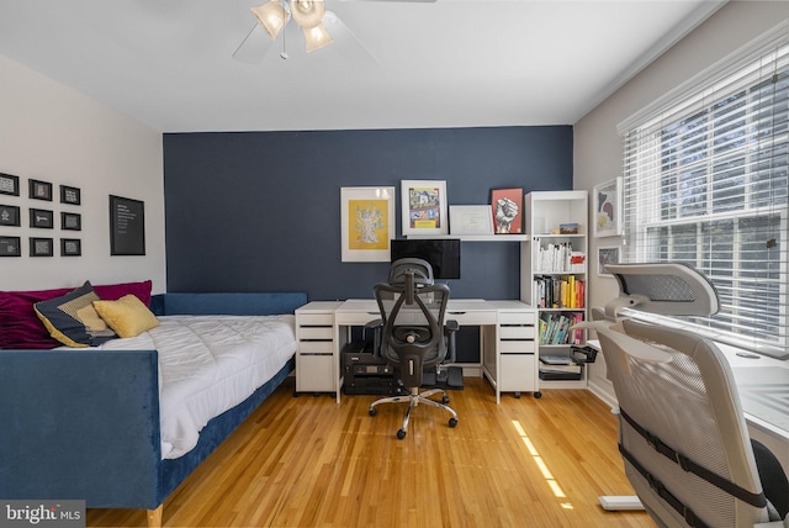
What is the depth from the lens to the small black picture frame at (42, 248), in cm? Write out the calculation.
Opposite edges: (29, 247), (53, 247)
Actual size across the line of sight ≈ 16.9 cm
Size in pixels = 53 - 29 = 24 px
Focal length ≈ 350 px
Depth = focal length × actual size / size in pixels = 350 × 16.9 / 24 = 246.5 cm
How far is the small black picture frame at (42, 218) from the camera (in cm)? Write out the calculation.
Opposite edges: (29, 218), (53, 218)
Actual size across the line of sight ≈ 17.2 cm
Size in pixels = 53 - 29 = 24 px
Depth = focal length × actual size / size in pixels = 350 × 17.2 / 24 = 250.8 cm
